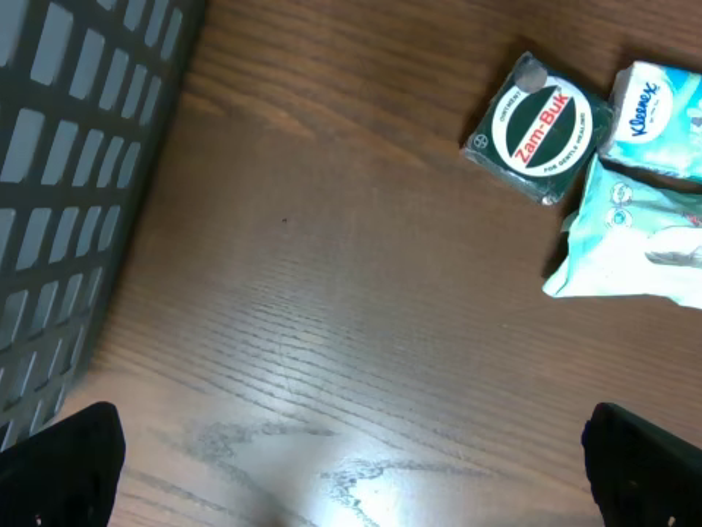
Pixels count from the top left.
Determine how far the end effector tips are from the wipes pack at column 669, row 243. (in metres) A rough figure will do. approx. 0.24 m
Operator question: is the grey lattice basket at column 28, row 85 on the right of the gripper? no
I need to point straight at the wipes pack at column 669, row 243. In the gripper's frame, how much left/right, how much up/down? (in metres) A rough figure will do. 0.18 m to the right; 0.03 m down
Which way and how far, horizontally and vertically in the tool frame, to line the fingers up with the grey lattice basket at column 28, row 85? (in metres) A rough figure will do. 0.10 m to the left; 0.06 m up
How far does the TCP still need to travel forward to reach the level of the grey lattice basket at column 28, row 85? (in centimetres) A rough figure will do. approx. 9 cm
